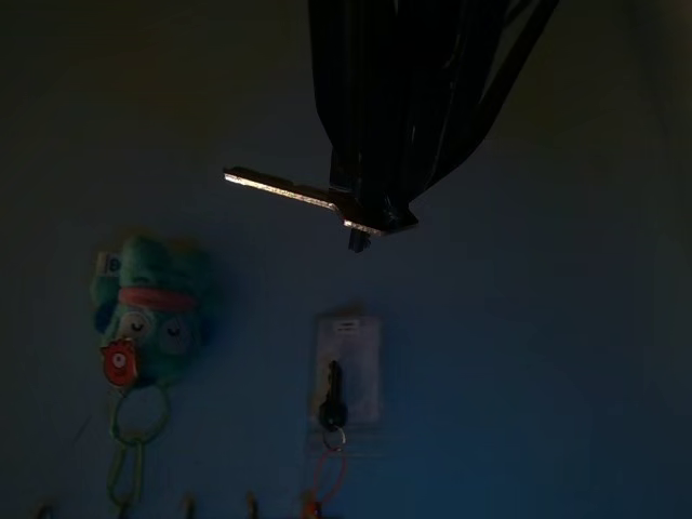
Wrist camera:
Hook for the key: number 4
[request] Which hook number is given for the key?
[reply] Number 4
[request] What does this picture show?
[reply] A dimly lit view of a dark gripper in front of a blue surface, with a teal plush charm, a clear card holder and a key with a black head.
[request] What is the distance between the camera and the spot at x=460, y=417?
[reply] Somewhere near 0.374 m.
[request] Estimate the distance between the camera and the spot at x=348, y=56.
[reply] The camera is 0.072 m from the spot at x=348, y=56.
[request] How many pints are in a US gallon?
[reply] There are 8 pints in a US gallon.
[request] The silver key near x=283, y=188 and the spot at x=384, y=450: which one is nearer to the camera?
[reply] It looks like the silver key near x=283, y=188 is nearer.
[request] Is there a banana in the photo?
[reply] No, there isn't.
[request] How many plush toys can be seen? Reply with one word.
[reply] One
